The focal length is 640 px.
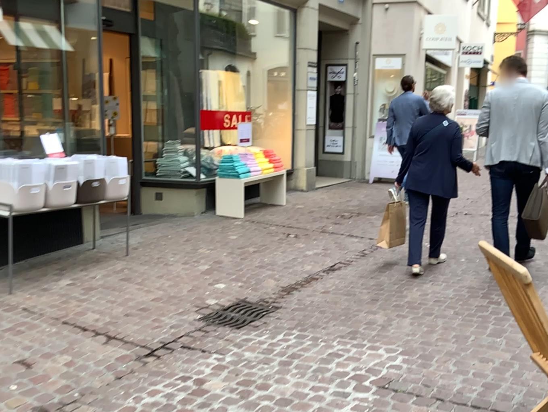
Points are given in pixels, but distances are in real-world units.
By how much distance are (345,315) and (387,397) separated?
1.27m

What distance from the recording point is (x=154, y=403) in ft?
10.8

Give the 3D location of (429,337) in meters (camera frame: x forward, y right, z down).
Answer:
(3.91, 0.96, 0.81)

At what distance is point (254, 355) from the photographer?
3825 mm

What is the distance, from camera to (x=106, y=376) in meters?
3.67

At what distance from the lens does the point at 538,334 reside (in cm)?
235

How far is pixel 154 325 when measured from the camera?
4399 millimetres

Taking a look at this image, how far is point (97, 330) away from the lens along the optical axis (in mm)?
4365

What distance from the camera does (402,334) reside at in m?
3.99

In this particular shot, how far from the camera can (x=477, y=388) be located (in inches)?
125

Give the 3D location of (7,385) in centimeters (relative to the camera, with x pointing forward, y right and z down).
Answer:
(358, -148, 99)

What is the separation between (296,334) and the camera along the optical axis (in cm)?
412

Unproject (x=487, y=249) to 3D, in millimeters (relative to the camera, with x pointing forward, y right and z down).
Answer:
(2339, 786, 161)
